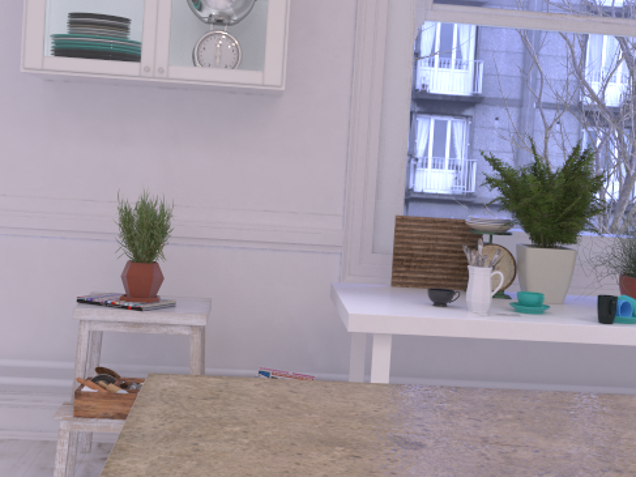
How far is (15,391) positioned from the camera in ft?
13.4

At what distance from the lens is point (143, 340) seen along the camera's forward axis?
4103mm

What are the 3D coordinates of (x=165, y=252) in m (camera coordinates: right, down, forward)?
(-0.53, 0.05, 4.09)

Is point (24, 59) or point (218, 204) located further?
point (218, 204)

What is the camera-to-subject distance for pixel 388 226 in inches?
164

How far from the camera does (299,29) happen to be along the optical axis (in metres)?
4.05

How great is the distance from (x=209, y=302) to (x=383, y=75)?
103 cm

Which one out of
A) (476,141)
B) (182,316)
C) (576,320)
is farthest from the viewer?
(476,141)

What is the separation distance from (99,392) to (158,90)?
3.92 feet

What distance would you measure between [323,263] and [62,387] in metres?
1.01

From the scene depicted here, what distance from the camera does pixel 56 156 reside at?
4.04 meters

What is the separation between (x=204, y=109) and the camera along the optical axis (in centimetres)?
405

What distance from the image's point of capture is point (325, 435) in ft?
2.65

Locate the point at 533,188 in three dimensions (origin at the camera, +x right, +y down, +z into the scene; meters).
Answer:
(0.66, -0.15, 3.50)

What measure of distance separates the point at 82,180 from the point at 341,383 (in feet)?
10.4

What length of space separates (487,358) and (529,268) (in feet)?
2.29

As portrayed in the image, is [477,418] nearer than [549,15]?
Yes

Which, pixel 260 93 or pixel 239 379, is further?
pixel 260 93

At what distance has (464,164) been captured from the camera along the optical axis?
748 cm

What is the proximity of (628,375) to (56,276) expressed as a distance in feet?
6.83

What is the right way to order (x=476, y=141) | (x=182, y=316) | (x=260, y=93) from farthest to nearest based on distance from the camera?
(x=476, y=141), (x=260, y=93), (x=182, y=316)

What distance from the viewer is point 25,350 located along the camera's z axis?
408 cm

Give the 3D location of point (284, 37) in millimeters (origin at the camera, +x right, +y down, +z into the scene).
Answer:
(-107, -637, 3658)
